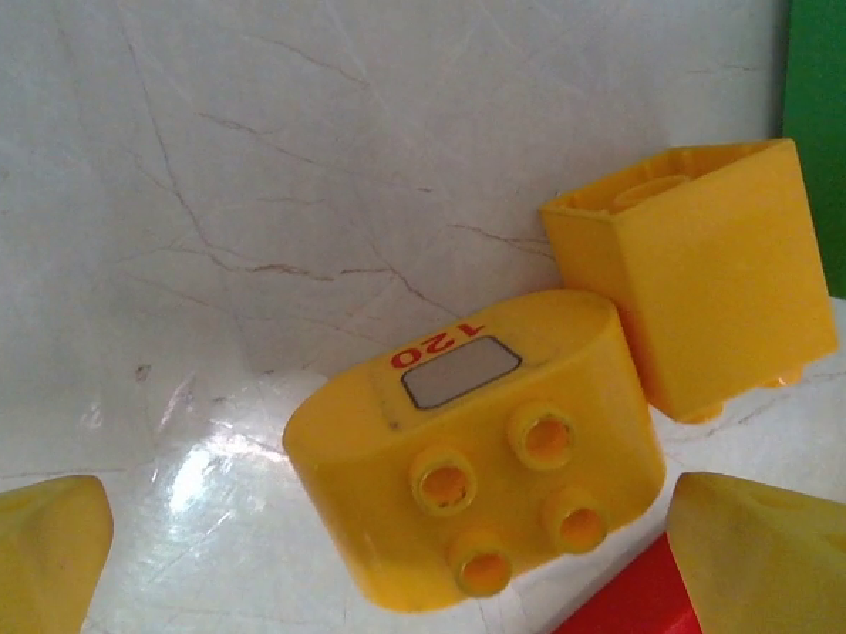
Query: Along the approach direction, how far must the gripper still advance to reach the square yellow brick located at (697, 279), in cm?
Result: 1.3 cm
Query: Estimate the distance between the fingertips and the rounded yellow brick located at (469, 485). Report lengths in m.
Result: 0.018 m
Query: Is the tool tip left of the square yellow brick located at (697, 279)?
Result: Yep
